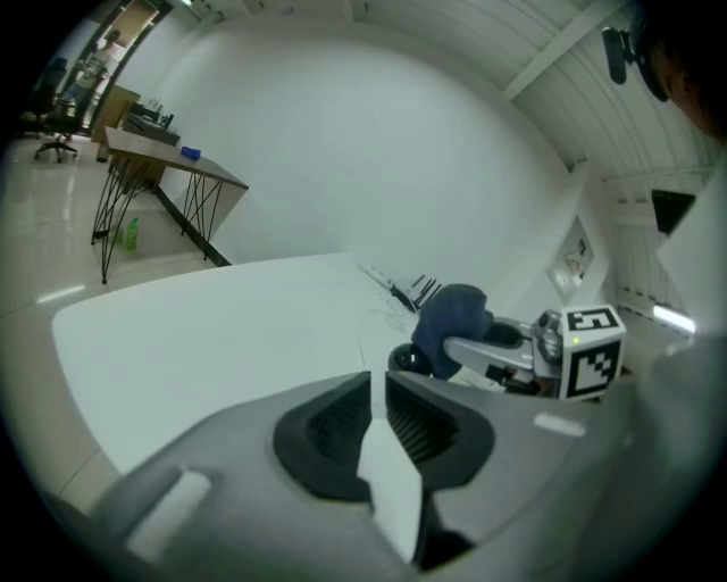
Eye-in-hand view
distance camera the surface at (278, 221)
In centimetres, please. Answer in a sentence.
The estimated depth of the surface at (278, 221) from the camera is 108.0 cm.
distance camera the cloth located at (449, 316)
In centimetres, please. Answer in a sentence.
The estimated depth of the cloth located at (449, 316) from the camera is 19.1 cm.
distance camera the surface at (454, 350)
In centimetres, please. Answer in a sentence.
The estimated depth of the surface at (454, 350) from the camera is 17.5 cm.
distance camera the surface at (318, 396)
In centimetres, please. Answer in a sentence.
The estimated depth of the surface at (318, 396) from the camera is 7.3 cm.
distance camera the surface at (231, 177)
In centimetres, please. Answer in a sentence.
The estimated depth of the surface at (231, 177) from the camera is 89.3 cm.
